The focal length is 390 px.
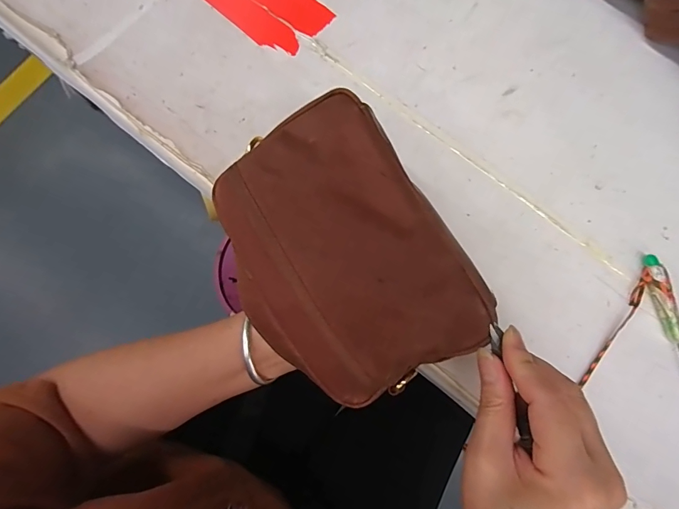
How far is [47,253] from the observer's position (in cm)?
136.6

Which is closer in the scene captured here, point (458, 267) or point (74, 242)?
point (458, 267)

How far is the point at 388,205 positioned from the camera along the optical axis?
0.226 m

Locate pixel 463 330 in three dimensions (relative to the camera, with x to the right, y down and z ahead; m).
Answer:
(0.073, 0.045, 0.227)

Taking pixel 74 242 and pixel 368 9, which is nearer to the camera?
pixel 368 9

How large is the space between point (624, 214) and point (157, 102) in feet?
1.340

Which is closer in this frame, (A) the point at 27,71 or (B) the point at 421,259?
(B) the point at 421,259

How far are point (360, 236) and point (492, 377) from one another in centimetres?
11.2

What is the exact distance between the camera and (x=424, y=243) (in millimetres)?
224

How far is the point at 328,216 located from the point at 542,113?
0.237 meters

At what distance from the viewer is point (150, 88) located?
33.8 cm

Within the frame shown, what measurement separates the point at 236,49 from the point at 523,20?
10.44 inches

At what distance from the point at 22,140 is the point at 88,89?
1.216 metres

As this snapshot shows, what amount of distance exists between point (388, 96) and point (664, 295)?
0.275 metres

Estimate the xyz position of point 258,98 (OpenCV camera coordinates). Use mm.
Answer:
(-70, -136, 339)

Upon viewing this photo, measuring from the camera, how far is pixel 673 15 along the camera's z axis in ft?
1.074

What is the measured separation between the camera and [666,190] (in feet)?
1.077

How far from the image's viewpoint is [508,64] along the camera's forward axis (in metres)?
0.348

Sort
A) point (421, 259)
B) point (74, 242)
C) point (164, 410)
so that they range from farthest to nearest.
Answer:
point (74, 242) → point (164, 410) → point (421, 259)

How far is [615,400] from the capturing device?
0.295 metres

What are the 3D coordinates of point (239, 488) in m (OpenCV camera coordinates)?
(-0.078, 0.184, 0.307)

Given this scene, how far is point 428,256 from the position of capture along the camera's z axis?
223mm

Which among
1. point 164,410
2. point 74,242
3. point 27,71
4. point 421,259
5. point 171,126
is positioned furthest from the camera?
point 74,242
